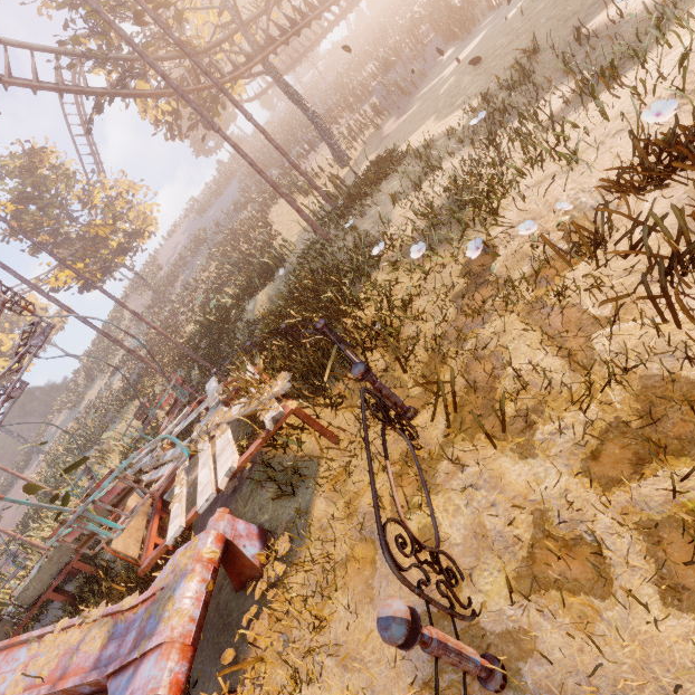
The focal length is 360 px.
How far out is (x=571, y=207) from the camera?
3.57 metres

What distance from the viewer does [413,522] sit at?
8.75 feet

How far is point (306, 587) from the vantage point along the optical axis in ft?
9.34

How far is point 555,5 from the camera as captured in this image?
827 cm

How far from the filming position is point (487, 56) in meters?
10.4

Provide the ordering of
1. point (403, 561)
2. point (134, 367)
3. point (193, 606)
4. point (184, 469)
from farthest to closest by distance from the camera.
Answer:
point (134, 367) > point (184, 469) > point (193, 606) > point (403, 561)

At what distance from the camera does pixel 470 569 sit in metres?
2.14

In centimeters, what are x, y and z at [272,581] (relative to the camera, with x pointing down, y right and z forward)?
(218, -70, 334)

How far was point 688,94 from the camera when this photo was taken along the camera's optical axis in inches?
134

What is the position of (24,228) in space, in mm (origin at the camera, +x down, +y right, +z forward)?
(-9199, -24980, 27313)

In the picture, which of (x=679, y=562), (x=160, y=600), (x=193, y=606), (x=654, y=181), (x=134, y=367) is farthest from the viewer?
(x=134, y=367)

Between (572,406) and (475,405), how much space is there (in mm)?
791

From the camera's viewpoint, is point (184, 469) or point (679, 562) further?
point (184, 469)

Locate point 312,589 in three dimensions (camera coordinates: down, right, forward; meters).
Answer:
(2.02, -0.29, 3.00)

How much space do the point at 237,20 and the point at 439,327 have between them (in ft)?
71.1

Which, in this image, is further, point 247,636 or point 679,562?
point 247,636

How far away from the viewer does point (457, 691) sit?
1.82 m

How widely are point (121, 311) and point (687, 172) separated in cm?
6410

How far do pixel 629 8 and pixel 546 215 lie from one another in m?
4.94

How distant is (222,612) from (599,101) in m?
6.81

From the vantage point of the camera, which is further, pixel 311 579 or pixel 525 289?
pixel 525 289

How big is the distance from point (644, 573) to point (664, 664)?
32 centimetres

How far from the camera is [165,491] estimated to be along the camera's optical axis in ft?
18.9
